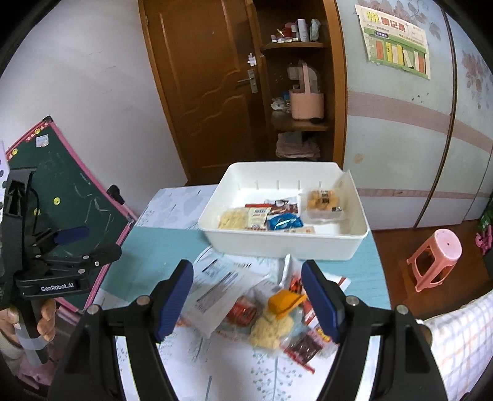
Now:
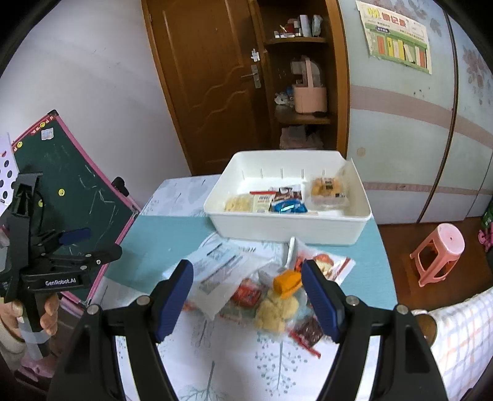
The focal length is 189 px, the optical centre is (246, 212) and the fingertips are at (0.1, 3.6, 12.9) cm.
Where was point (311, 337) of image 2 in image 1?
[306, 354]
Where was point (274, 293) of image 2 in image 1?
[269, 312]
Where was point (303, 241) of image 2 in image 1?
[298, 258]
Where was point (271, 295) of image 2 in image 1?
[266, 313]
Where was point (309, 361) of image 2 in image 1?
[303, 376]
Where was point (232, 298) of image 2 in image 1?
[228, 315]
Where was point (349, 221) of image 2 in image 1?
[345, 239]
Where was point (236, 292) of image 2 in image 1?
[231, 310]
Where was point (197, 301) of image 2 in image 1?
[193, 319]
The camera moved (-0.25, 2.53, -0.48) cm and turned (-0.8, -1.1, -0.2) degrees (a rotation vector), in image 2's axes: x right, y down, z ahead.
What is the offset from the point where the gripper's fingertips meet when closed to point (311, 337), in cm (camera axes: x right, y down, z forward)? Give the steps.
Match in image 1: (306, 354)
Lens distortion: too large to triangulate
Depth by eye ≈ 21.0 cm
Right of the camera ≈ 9.1 cm
Down from the camera ≈ 17.6 cm
From the fingertips = (right, down, depth) - fingertips = (9.1, 17.6, 21.0) - (0.1, 3.6, 12.9) = (9.0, 14.0, 8.1) cm
Is that point where the fingertips would close? no
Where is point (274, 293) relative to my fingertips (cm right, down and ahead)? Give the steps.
Match in image 1: (269, 312)
Lens distortion: too large to triangulate
Depth by eye ≈ 26.4 cm
Right of the camera ≈ 4.2 cm
Down from the camera ≈ 12.3 cm
From the fingertips = (right, down, depth) - fingertips = (4.2, 12.3, 26.4) - (0.1, 3.6, 12.9) = (4.1, 8.7, 13.5) cm
Is that point where the fingertips would close? no
